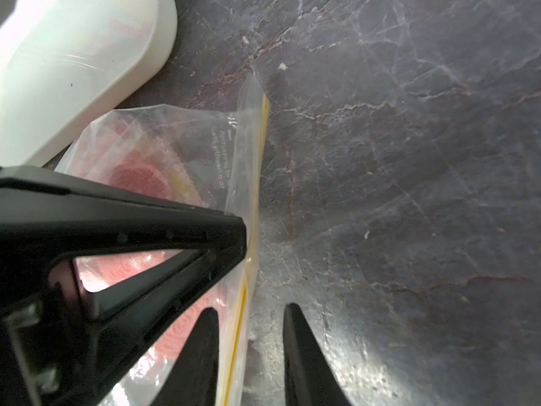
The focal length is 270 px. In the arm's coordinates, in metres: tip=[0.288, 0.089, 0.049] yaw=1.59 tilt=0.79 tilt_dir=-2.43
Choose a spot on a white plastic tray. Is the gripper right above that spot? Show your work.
White plastic tray: at (85, 39)
Going straight down, the gripper lands at: (295, 296)
Error right in the image ≈ -0.196 m
Error up in the image ≈ 0.180 m
Image right, in the arm's axes = (cos(yaw), sin(yaw)) = (cos(1.59), sin(1.59)) = (-0.019, 1.000)
Image up, in the arm's axes = (-sin(yaw), cos(yaw)) = (-1.000, -0.019)
Move = error right * image right + error up * image up = -0.196 * (-0.019, 1.000) + 0.180 * (-1.000, -0.019) = (-0.176, -0.199) m
New position = tip + move = (0.288, 0.089) + (-0.176, -0.199) = (0.112, -0.110) m
Length of the move = sqrt((-0.176)^2 + (-0.199)^2) = 0.266 m
Lined up (within 0.02 m)? 0.266 >= 0.02, so no
